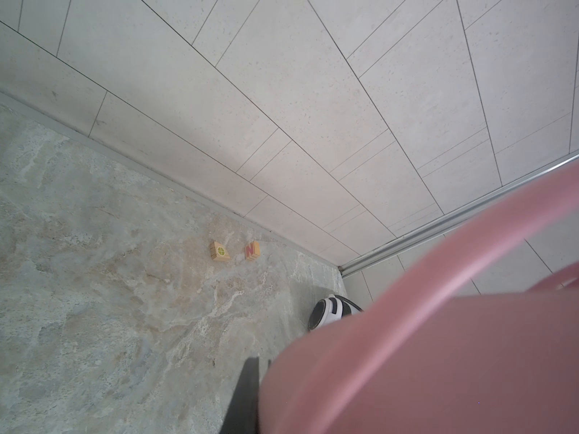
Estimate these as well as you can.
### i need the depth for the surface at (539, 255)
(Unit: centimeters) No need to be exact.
63 centimeters

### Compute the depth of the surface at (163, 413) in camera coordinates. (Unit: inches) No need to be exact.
10 inches

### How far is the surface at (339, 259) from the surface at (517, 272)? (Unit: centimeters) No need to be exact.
42 centimeters

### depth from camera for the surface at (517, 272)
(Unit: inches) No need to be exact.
25 inches

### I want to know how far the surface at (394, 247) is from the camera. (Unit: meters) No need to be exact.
0.81 meters

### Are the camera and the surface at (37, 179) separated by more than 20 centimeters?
yes

